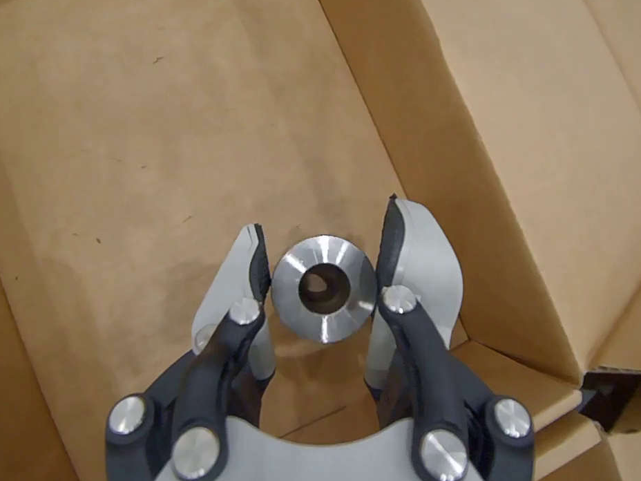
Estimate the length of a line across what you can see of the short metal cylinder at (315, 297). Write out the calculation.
Actual size ≈ 3.7 cm
Edges: (289, 328), (359, 248)
Size in the image = √((359 − 289)² + (328 − 248)²) = 106 px
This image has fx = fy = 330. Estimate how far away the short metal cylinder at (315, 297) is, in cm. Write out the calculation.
Depth = focal length × actual size / size in the image = 330 × 3.7 / 106 = 11.5 cm
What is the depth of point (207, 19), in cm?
17.6
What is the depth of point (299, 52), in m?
0.179
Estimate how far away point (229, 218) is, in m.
0.167
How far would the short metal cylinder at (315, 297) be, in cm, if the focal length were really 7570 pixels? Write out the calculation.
Depth = focal length × actual size / size in the image = 7570 × 3.7 / 106 = 264.2 cm
